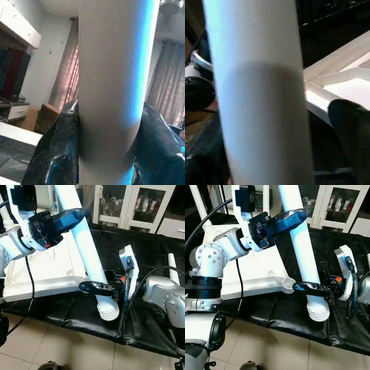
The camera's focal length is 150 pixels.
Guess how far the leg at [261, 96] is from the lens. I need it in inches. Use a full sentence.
The depth of the leg at [261, 96] is 2.4 inches.
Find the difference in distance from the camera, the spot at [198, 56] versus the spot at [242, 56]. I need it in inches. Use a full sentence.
The additional distance from the camera to the spot at [198, 56], beyond the spot at [242, 56], is 6.6 inches.
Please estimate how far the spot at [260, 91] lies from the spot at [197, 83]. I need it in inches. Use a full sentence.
A straight line from the spot at [260, 91] to the spot at [197, 83] would be 7.8 inches long.
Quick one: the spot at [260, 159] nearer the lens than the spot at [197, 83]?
Yep
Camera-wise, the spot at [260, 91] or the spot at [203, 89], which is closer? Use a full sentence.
Checking the spot at [260, 91] against the spot at [203, 89], the one with less depth is the spot at [260, 91].
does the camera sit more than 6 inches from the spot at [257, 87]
Nope
